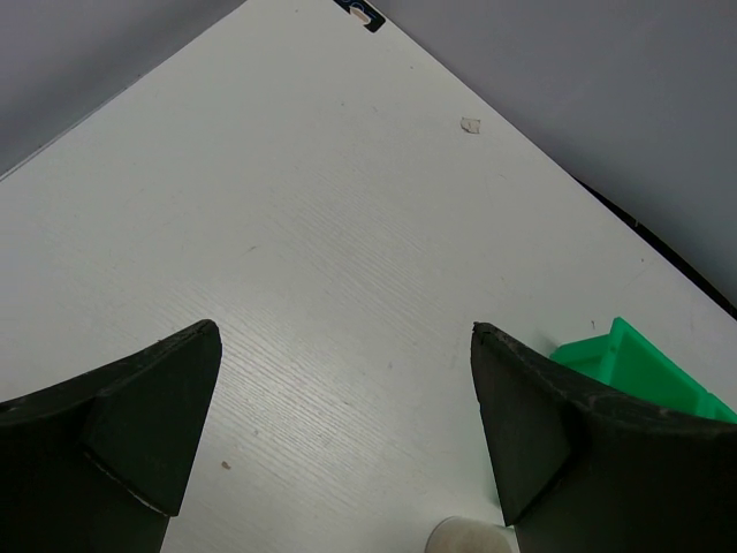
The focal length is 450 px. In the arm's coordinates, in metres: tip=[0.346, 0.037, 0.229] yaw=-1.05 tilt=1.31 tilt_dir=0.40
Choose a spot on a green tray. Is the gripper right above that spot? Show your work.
Green tray: pixel (646, 363)
Going straight down, the gripper lands at: (233, 408)
Error right in the picture: about 0.355 m
Error up in the picture: about 0.050 m
Picture right, in the arm's axes = (cos(yaw), sin(yaw)) = (cos(-1.05), sin(-1.05)) = (0.498, -0.867)
Picture up, in the arm's axes = (-sin(yaw), cos(yaw)) = (0.867, 0.498)
Move = error right * picture right + error up * picture up = 0.355 * (0.498, -0.867) + 0.050 * (0.867, 0.498) = (0.220, -0.283) m
Goal = tip + move = (0.346, 0.037) + (0.220, -0.283) = (0.566, -0.246) m
Length of the move = sqrt(0.220^2 + (-0.283)^2) = 0.358 m
Lined up (within 0.02 m)? 0.358 >= 0.02, so no
